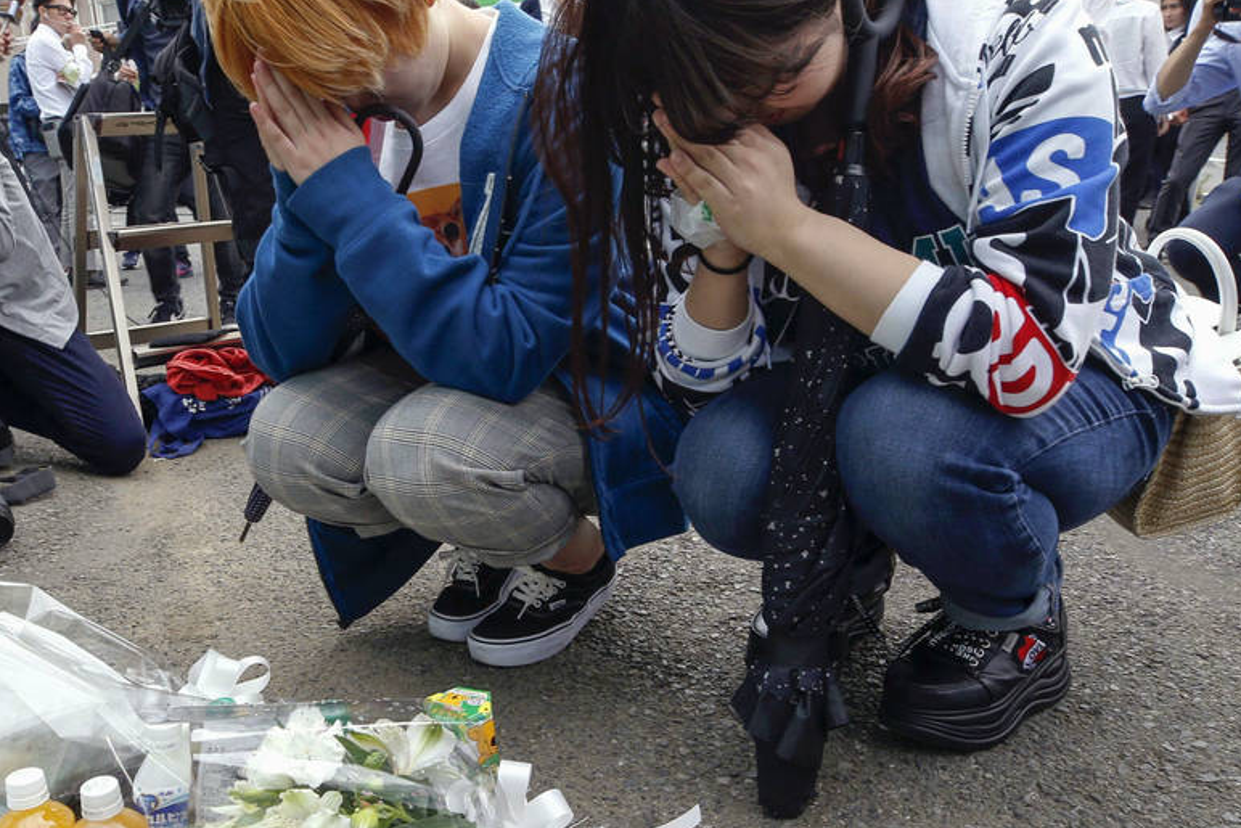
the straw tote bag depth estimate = 1.51 m
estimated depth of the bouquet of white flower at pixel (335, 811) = 1.17 m
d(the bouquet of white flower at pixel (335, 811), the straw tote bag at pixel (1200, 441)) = 0.97 m
